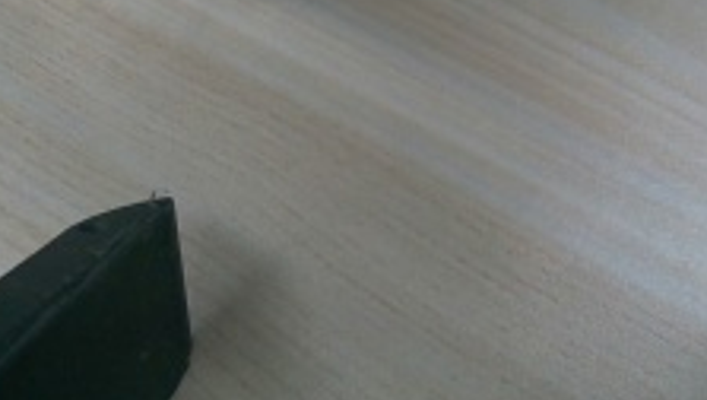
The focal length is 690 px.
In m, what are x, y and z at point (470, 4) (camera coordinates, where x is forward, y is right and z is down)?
(0.122, 0.021, -0.035)

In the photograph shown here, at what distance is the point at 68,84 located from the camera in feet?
0.409

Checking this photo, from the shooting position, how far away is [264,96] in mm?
119

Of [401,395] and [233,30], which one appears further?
[233,30]

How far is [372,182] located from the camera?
0.109m

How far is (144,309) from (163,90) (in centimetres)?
5.4

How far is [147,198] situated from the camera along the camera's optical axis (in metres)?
0.113

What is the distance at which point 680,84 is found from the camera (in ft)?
0.358

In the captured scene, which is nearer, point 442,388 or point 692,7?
point 442,388

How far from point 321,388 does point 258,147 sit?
0.040 m

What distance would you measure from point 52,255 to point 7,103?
6.3 centimetres

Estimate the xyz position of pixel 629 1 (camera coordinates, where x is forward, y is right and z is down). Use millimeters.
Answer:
(118, 50, -36)

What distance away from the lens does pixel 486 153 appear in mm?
108

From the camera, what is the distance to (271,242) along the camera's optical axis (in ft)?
0.350

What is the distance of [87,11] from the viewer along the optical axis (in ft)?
0.432

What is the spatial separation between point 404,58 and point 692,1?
0.175 ft

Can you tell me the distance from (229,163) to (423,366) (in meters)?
0.045

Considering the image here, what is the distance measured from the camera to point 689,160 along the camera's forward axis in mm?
103

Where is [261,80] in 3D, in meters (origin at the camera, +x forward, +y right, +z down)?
(0.120, -0.015, -0.020)

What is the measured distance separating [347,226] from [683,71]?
0.062 m

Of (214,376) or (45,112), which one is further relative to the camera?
(45,112)
